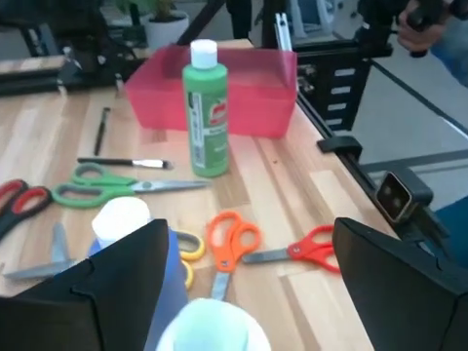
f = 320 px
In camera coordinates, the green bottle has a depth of 0.336 metres.
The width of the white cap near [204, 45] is 0.028 metres.
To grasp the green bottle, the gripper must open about 0.046 metres.
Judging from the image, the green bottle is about 0.165 metres long.
